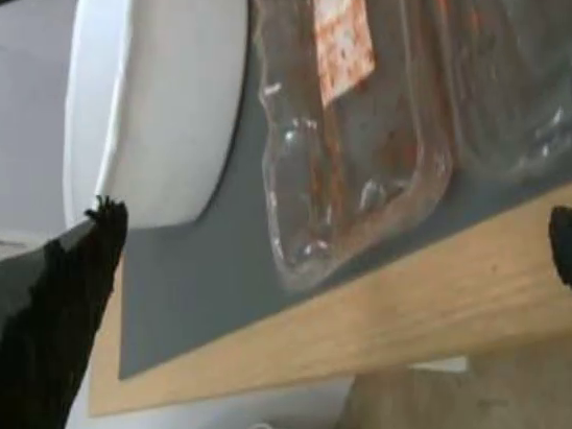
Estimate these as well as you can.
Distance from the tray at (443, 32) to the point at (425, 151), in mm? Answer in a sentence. The point at (425, 151) and the tray at (443, 32) sit about 41 mm from each other.
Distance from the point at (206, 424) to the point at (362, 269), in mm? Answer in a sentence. The point at (362, 269) and the point at (206, 424) sit about 1021 mm from each other.
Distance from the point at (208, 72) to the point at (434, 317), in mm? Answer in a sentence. The point at (434, 317) and the point at (208, 72) sit about 202 mm from each other.
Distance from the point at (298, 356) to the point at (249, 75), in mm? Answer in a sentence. The point at (249, 75) and the point at (298, 356) sit about 155 mm from each other.
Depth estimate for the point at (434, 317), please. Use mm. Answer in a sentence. The point at (434, 317) has a depth from the camera of 202 mm.
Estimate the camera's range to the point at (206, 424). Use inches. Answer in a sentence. From the viewpoint of this photo, the point at (206, 424) is 46.3 in away.
